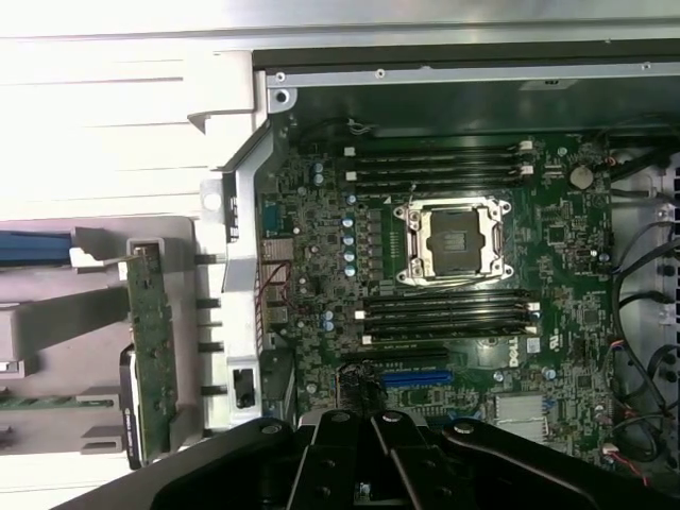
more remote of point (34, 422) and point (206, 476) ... point (34, 422)
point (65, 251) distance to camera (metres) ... 0.324
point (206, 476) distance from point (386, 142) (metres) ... 0.311
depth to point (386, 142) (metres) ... 0.353
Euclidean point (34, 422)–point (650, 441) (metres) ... 0.547
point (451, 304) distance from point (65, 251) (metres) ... 0.317
